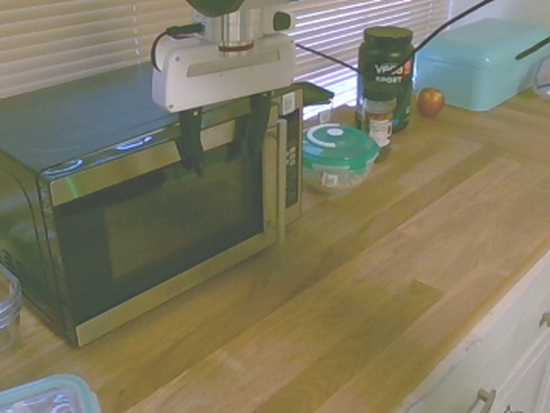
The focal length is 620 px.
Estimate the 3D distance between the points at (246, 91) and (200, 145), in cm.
8.8
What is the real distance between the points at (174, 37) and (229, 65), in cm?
8.0
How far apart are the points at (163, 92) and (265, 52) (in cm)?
14.6
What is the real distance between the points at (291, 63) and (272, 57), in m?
0.03
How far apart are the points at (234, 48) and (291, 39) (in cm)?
8.8
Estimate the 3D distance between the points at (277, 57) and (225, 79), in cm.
8.4
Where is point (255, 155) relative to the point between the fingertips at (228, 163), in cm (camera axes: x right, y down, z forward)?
3.7, -1.0, 1.5
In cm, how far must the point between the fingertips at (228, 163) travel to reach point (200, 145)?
6.7
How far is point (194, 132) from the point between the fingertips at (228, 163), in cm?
8.5
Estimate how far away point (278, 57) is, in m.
0.79
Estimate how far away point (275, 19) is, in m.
0.74
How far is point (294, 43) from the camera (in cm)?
78.2
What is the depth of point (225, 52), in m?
0.72
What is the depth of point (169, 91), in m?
0.70
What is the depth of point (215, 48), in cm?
71.8
